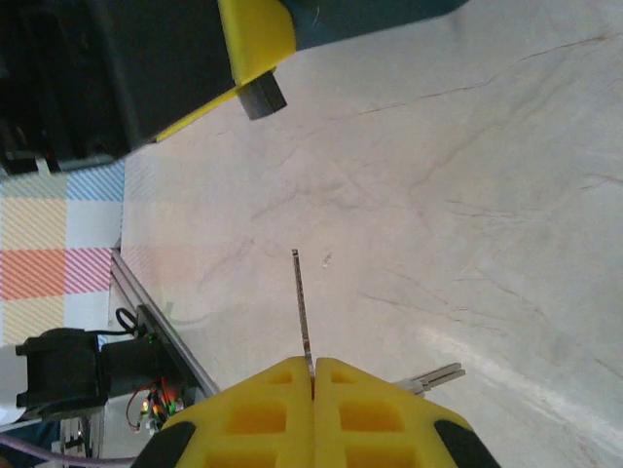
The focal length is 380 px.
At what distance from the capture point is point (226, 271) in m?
0.34

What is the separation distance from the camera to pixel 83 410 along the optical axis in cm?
39.4

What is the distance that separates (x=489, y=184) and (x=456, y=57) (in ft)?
0.19

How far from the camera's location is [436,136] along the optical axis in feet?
0.57

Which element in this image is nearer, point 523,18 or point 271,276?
point 523,18

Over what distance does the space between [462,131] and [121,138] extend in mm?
133

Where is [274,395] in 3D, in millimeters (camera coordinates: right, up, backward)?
(-6, -30, -72)

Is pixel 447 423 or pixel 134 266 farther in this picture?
pixel 134 266

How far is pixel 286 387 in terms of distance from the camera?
0.08 m

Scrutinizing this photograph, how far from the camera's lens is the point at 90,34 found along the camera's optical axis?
0.10 metres

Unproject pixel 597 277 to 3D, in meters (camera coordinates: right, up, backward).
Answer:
(0.097, -0.014, -0.127)

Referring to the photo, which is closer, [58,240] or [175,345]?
[175,345]

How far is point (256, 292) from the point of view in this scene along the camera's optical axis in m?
0.30

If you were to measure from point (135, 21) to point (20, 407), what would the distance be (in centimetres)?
40.0

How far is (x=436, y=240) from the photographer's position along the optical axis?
17.4 cm

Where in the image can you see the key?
[304,312]

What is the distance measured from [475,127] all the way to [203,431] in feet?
0.50

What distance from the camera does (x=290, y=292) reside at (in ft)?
0.86
